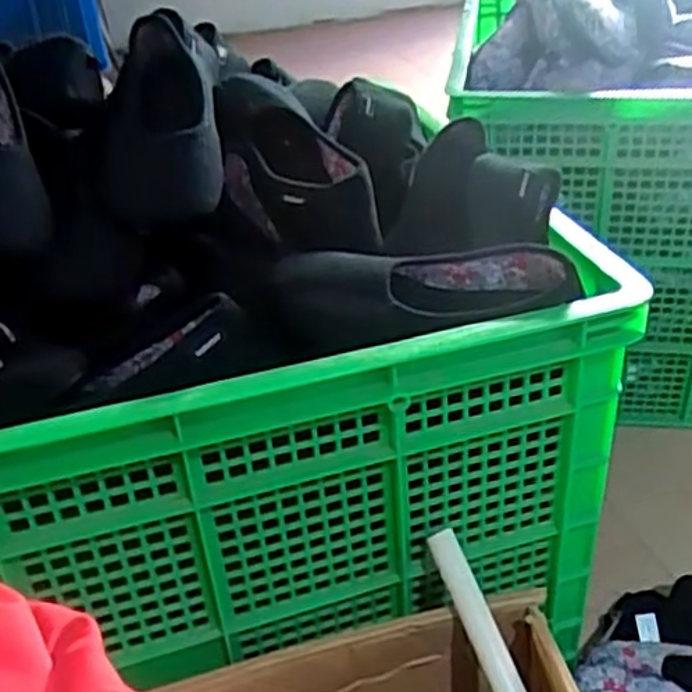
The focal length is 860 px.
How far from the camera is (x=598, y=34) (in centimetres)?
115.6

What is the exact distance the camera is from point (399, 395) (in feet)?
2.031

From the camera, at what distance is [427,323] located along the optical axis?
0.624 metres

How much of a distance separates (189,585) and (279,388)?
0.197m

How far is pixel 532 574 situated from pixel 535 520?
6.7 cm

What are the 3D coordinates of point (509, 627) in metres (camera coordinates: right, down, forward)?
(0.136, 0.235, 0.710)

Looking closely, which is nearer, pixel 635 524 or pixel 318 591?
pixel 318 591

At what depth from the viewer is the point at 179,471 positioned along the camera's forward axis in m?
0.616

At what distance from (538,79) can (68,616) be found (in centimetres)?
102.7

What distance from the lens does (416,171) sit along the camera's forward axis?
832mm

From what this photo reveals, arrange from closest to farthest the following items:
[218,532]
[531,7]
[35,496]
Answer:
1. [35,496]
2. [218,532]
3. [531,7]

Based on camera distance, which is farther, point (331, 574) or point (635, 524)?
point (635, 524)

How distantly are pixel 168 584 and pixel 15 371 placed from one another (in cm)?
20.2

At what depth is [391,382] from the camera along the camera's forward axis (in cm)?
62.3

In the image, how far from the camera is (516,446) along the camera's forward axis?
70.6cm

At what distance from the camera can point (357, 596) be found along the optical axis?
2.417 feet

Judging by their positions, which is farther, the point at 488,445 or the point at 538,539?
the point at 538,539

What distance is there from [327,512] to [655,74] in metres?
0.784

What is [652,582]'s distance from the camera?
1054 mm

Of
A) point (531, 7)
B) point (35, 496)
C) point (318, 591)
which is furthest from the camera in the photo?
point (531, 7)

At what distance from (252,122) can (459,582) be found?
1.485 feet

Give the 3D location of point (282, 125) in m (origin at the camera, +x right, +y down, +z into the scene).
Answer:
(-0.059, -0.206, 0.806)

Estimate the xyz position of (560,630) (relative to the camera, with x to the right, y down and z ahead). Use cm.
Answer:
(21.3, 28.2, 84.2)
